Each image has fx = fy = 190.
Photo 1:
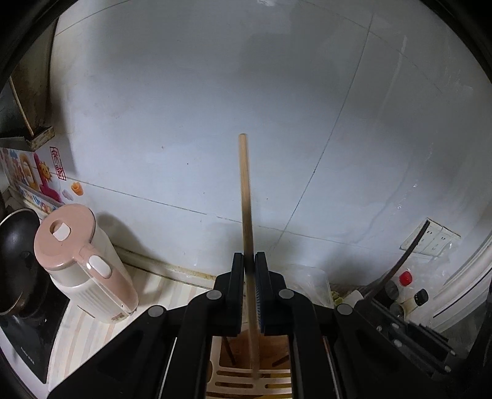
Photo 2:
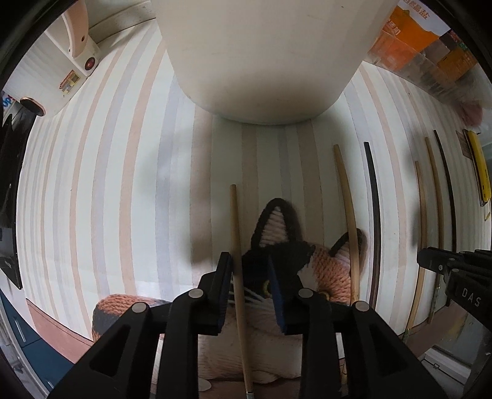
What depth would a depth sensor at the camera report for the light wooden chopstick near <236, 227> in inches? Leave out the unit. 4.9
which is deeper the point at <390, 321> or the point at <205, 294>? point at <390, 321>
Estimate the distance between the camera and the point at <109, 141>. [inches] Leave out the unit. 4.9
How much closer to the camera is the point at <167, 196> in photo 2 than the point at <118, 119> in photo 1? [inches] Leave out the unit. 2.2
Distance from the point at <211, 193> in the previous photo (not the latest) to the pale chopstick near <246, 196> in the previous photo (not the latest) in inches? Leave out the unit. 5.4
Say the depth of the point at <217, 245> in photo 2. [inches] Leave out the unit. 4.7
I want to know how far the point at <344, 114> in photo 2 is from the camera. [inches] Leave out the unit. 5.0
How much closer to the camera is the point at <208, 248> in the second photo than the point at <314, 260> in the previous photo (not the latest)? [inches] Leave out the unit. 7.9
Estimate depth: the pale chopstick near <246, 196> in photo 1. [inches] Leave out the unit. 4.6
